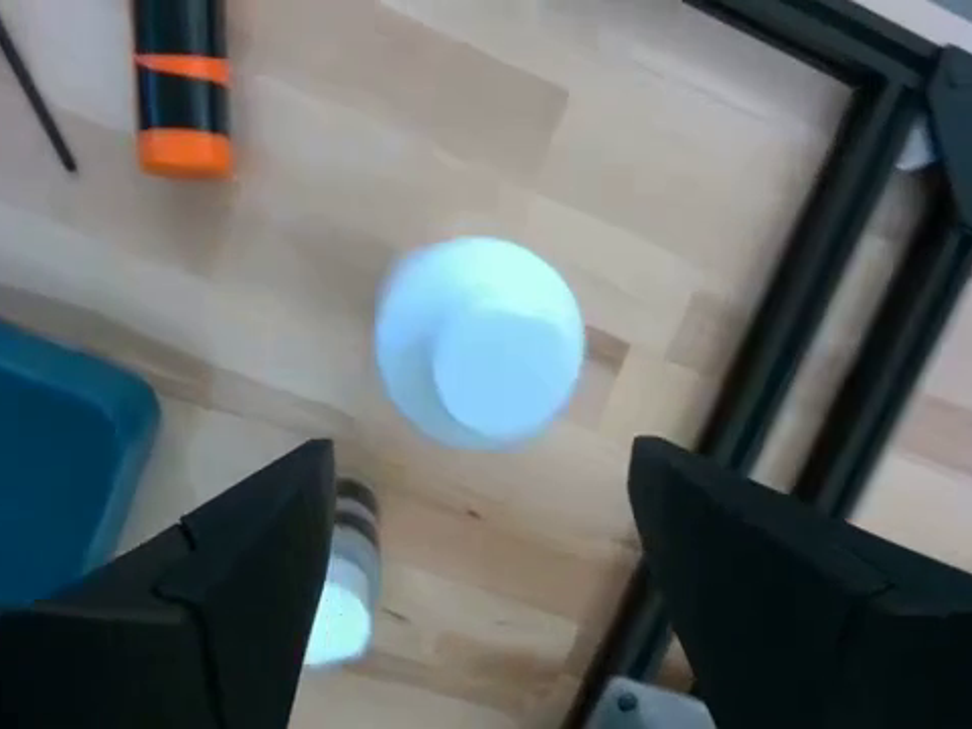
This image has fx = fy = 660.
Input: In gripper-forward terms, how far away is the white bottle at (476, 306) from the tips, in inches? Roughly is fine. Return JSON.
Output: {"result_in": 1}
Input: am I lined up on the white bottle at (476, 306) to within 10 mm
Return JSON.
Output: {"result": false}
